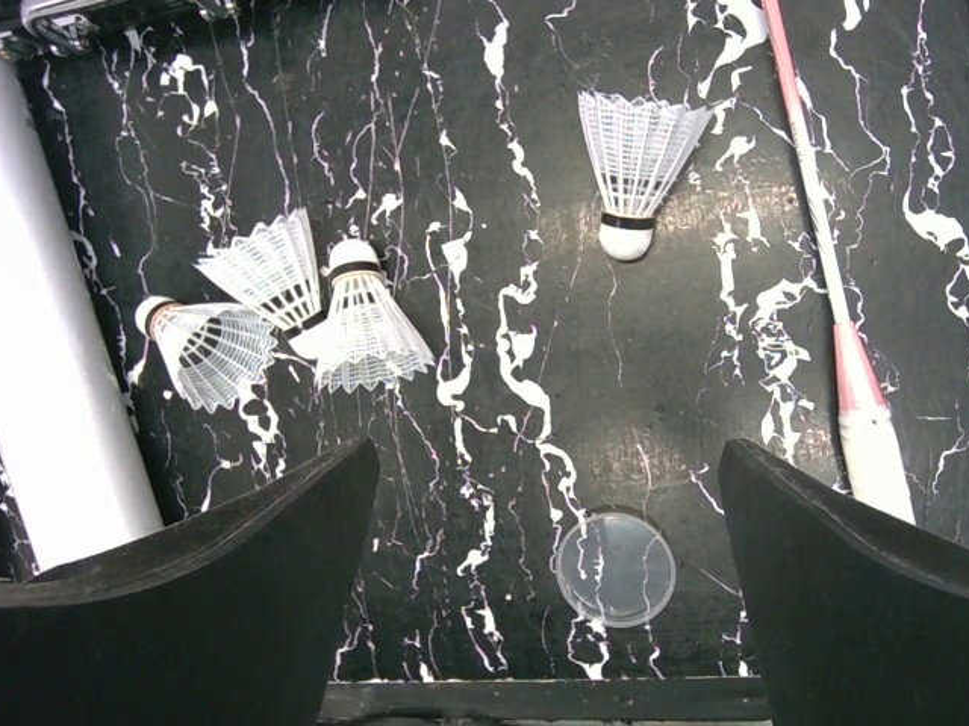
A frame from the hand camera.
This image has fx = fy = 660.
If someone looks at a mirrored copy of this photo, which side, right or left, should they search for the white shuttlecock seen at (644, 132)?
A: left
B: right

A

To put the white shuttlecock at the image centre by turning the camera, should the camera turn left or right?
A: left
B: right

B

